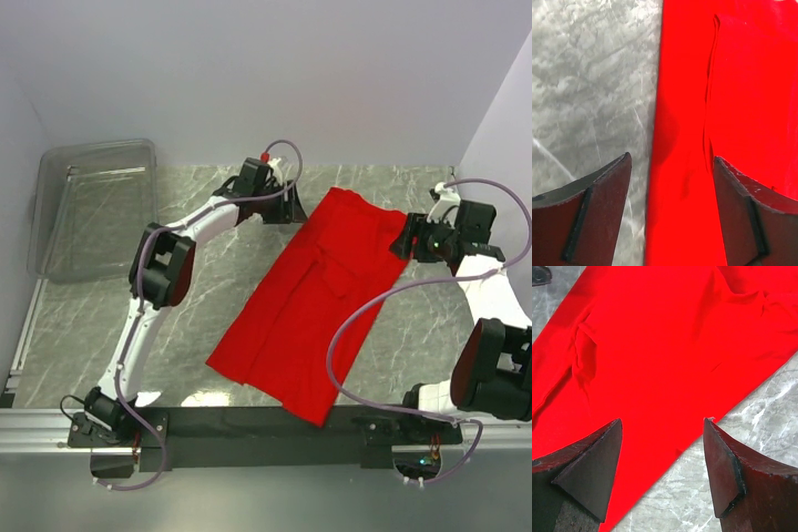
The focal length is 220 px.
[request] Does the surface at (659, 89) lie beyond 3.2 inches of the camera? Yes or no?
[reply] yes
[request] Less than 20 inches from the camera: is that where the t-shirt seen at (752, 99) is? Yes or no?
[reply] yes
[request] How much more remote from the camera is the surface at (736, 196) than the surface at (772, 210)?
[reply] approximately 1.2 inches
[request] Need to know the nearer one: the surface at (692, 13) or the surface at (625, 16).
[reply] the surface at (625, 16)
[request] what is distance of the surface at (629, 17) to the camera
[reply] approximately 6.5 inches
